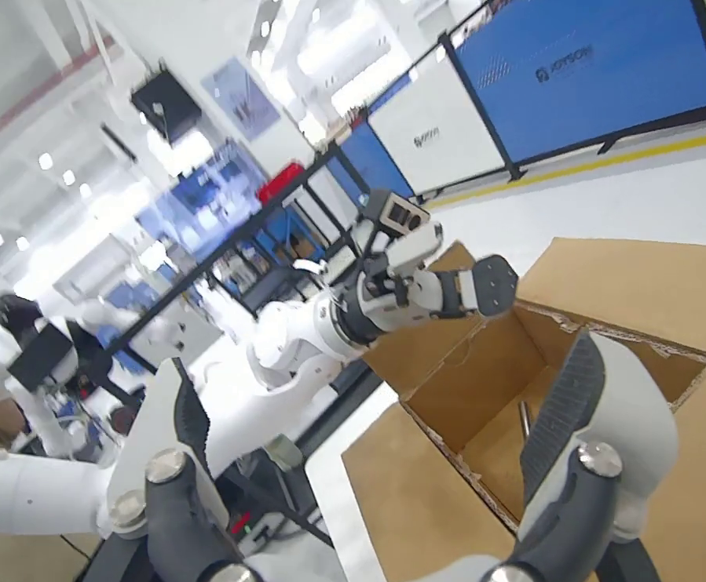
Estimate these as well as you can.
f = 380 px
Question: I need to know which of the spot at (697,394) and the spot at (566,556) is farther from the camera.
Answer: spot at (697,394)

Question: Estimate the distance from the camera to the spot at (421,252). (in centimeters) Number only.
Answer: 29.9

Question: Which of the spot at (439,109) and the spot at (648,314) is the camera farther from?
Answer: spot at (439,109)

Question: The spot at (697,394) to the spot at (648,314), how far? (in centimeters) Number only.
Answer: 10.1

